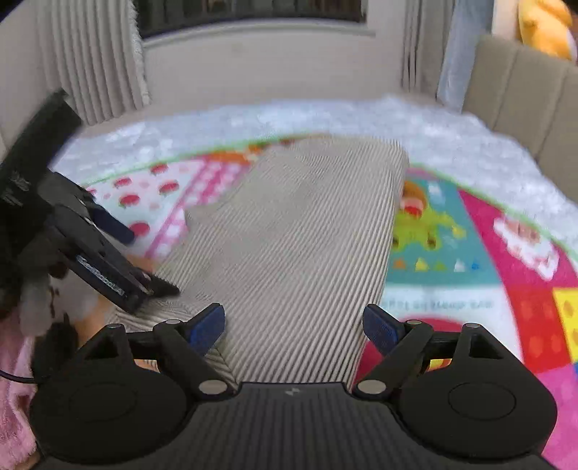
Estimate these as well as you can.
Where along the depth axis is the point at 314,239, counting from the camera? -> 20.6 centimeters.
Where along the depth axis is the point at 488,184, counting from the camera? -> 36.2 centimeters.
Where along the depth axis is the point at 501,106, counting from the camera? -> 52.3 centimeters.
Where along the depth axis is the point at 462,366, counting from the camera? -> 5.6 centimeters.
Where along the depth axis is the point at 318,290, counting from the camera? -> 15.8 centimeters.
